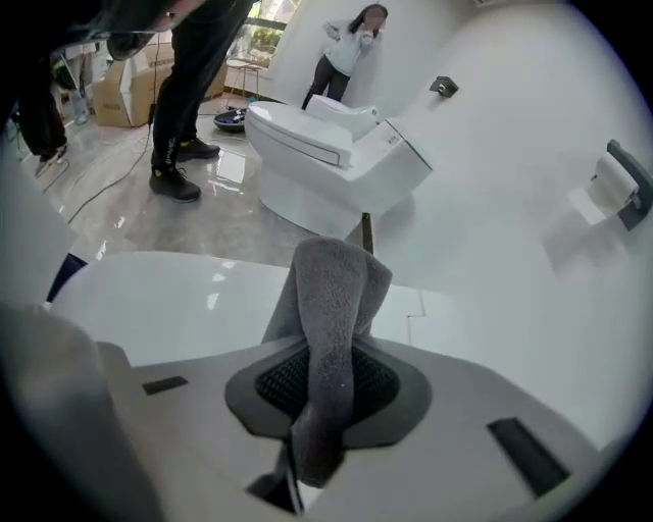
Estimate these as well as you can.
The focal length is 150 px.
1. distance the toilet at <327, 154> and the grey cloth at <333, 306>
53.9 centimetres
2. Guess how far the grey cloth at <333, 306> is from the lens.
9.3 centimetres
3. distance from camera to the toilet at <327, 154>?
46.7 centimetres
4. Estimate the camera's range to the spot at <452, 175>.
51.0 centimetres
5. Taking 100 centimetres as the threshold, is the spot at <296, 212> beyond it from the camera? Reply YES or NO.
NO
